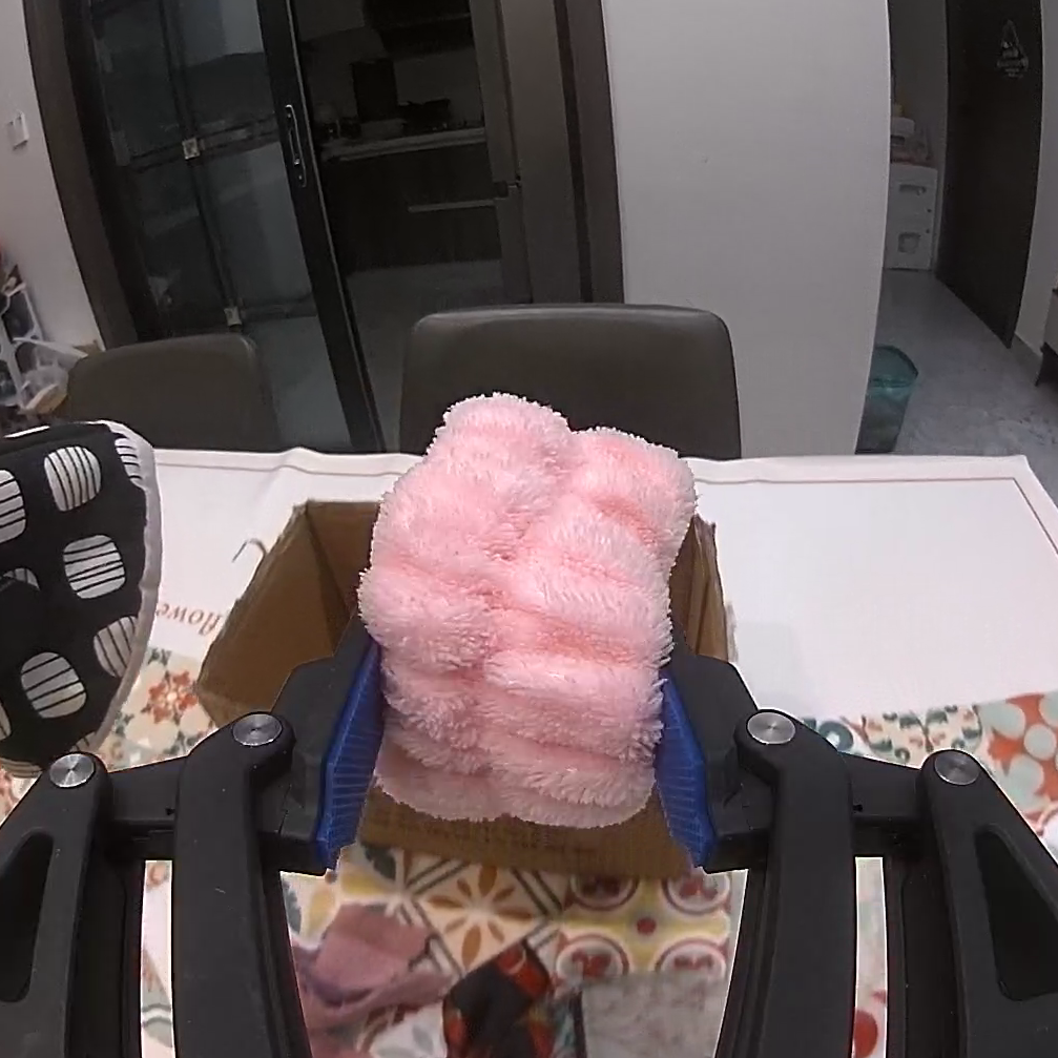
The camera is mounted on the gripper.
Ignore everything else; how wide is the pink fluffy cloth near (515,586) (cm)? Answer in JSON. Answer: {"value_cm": 5.0}
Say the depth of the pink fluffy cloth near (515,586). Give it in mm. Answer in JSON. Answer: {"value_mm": 98}
